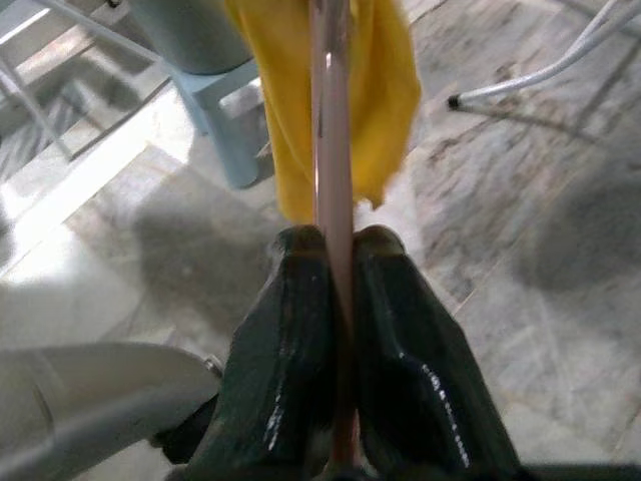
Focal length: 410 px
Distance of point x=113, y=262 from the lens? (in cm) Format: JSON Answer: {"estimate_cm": 98.3}
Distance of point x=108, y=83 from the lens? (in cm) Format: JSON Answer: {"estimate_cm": 131.9}
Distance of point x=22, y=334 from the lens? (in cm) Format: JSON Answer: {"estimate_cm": 93.5}
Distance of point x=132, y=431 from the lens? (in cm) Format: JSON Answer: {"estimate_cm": 34.9}
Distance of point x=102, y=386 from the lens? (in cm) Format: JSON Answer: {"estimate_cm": 32.8}
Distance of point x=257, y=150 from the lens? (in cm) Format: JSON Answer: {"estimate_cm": 107.0}
